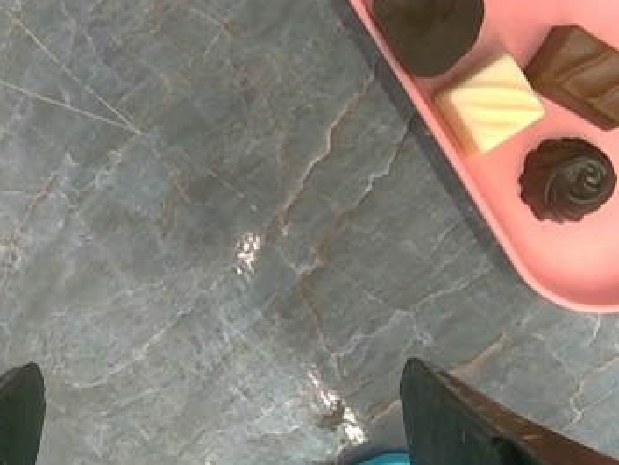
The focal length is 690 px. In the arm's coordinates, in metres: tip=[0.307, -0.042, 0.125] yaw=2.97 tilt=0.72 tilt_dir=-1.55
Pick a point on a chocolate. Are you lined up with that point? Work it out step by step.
Chocolate: at (426, 13)
Where the gripper would land if lowered straight down: (274, 288)
Error right in the picture: about 0.049 m
Error up in the picture: about 0.092 m
Picture right, in the arm's axes = (cos(yaw), sin(yaw)) = (cos(2.97), sin(2.97)) = (-0.985, 0.171)
Picture up, in the arm's axes = (-sin(yaw), cos(yaw)) = (-0.171, -0.985)
Move = error right * picture right + error up * picture up = 0.049 * (-0.985, 0.171) + 0.092 * (-0.171, -0.985) = (-0.064, -0.082) m
New position = tip + move = (0.307, -0.042) + (-0.064, -0.082) = (0.243, -0.124) m
Distance to move = sqrt((-0.064)^2 + (-0.082)^2) = 0.104 m
Lined up (within 0.02 m)? 0.104 >= 0.02, so no
